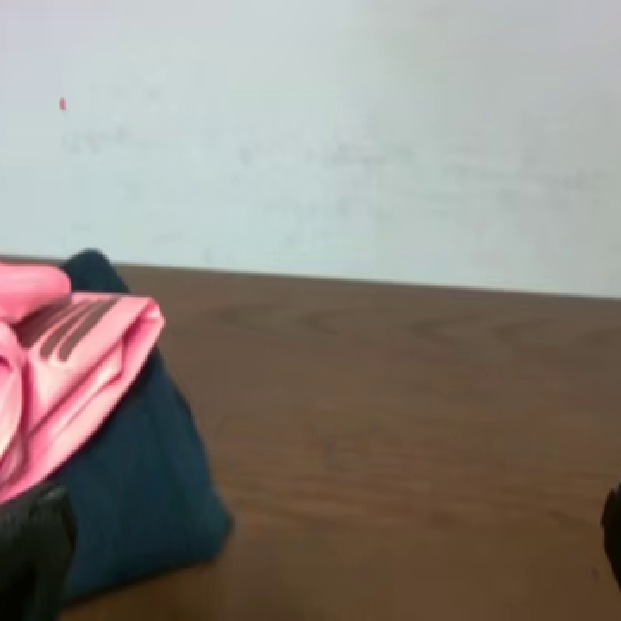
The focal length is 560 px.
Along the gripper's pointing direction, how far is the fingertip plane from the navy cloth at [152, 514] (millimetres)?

138 millimeters

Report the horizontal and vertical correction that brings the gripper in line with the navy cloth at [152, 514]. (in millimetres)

97 millimeters to the left / 146 millimeters down

